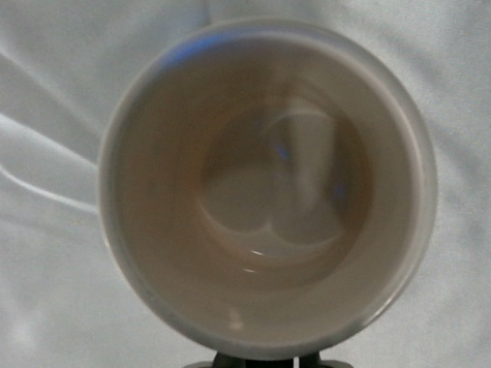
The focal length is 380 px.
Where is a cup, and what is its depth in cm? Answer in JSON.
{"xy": [267, 173], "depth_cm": 18.2}
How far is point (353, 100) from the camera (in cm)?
13.6
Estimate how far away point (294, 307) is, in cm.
13.4
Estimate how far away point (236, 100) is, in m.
0.160
